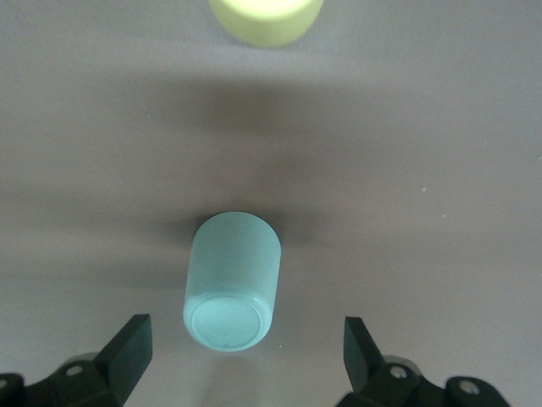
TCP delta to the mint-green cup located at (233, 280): Left by 1.3 cm / up by 1.0 cm / forward by 3.6 cm
